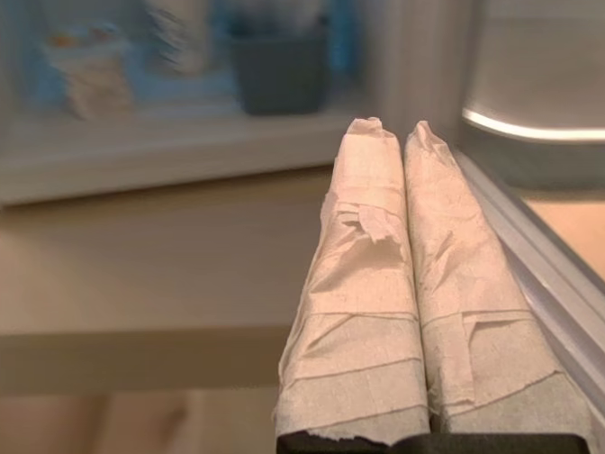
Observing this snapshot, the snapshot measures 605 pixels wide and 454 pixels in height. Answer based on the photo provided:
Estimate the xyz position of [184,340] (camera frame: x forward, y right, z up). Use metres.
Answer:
(0.440, -0.084, -0.081)

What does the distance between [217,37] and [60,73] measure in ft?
0.486

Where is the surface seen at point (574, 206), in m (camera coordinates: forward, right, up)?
(0.497, 0.239, 0.017)

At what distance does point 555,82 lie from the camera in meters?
0.641

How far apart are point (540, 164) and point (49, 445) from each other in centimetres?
64.8

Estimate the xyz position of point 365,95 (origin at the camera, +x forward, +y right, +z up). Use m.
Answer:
(0.520, 0.057, 0.117)

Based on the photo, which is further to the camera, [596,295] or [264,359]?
[264,359]

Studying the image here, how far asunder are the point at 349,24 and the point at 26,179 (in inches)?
11.82

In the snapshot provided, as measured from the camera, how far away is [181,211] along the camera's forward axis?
0.514 m

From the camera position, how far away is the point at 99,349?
0.448m

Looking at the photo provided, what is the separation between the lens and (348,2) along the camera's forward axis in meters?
0.498

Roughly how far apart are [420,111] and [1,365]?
0.366 metres

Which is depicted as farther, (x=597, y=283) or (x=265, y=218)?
(x=265, y=218)

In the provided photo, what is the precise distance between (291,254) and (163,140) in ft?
0.481

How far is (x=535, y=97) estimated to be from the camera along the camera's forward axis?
623mm

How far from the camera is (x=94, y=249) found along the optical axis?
19.22 inches

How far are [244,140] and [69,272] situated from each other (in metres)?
0.171

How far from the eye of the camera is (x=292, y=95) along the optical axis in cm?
49.4

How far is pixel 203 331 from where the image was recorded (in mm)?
434

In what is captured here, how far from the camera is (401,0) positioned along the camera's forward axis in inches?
15.19

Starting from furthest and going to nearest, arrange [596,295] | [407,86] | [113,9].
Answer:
[113,9] > [407,86] > [596,295]

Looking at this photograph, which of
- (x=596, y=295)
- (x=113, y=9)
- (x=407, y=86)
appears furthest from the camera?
(x=113, y=9)

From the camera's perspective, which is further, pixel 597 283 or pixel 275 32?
pixel 275 32
